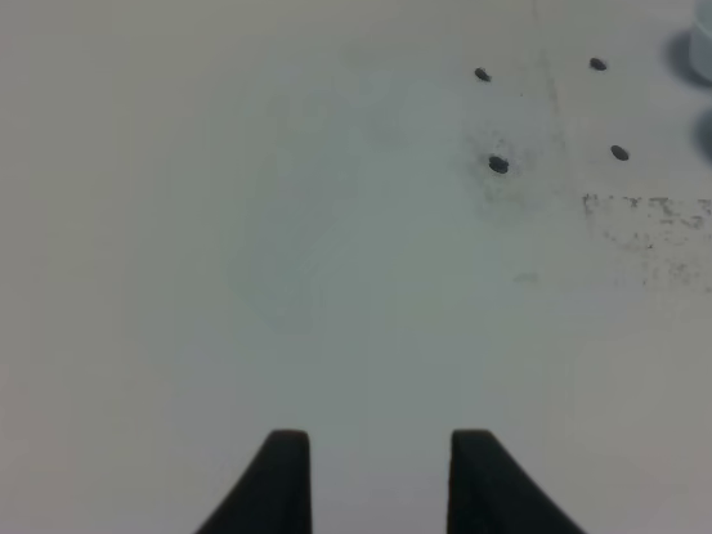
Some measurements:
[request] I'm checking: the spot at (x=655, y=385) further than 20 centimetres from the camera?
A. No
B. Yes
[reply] B. Yes
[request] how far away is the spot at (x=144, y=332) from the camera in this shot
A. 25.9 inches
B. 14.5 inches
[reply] B. 14.5 inches
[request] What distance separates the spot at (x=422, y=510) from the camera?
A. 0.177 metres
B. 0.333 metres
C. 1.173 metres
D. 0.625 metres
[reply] B. 0.333 metres
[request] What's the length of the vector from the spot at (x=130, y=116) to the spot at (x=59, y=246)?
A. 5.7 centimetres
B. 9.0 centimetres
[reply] B. 9.0 centimetres
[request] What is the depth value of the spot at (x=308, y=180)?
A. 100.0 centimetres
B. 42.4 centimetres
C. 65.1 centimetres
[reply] B. 42.4 centimetres
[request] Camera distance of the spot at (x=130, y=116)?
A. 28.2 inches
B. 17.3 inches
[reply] B. 17.3 inches
